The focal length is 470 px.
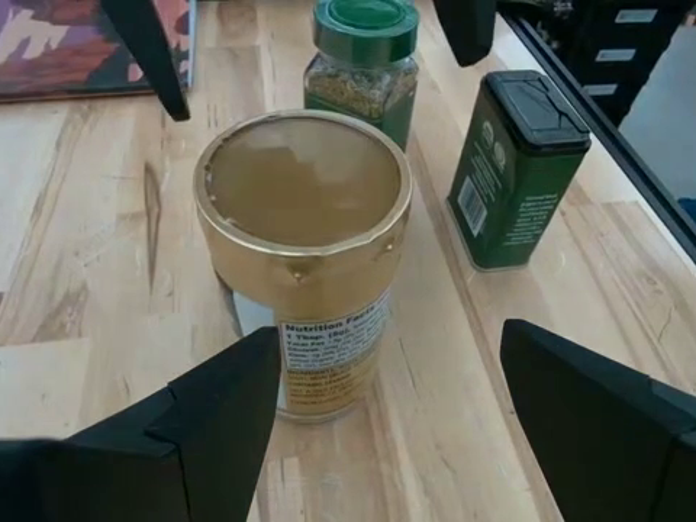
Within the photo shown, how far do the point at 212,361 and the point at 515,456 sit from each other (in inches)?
6.06

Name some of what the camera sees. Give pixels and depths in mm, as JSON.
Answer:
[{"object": "green-lidded jar", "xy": [363, 65], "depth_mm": 195}, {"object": "dark green tin", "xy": [515, 168], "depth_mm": 201}]

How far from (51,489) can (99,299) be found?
0.210 m

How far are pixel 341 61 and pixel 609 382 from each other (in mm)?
165

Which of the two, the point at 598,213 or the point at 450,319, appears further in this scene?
the point at 598,213

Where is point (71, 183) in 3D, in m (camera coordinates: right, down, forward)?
(-0.163, -0.046, 0.276)

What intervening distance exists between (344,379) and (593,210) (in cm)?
20.6

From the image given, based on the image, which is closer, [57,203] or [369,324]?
[369,324]

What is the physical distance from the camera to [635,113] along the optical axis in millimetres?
1686

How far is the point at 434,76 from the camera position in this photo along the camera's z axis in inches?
14.52

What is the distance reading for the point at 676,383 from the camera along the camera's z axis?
0.699 feet

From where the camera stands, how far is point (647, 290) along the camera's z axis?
246mm

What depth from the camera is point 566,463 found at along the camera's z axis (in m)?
0.081

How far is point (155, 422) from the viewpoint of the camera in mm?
62

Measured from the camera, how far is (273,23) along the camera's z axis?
0.411 m

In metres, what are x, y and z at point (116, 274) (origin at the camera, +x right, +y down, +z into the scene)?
(-0.117, 0.007, 0.236)

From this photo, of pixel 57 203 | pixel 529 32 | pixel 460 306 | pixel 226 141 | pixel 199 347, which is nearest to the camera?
pixel 226 141

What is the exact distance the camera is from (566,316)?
233 millimetres
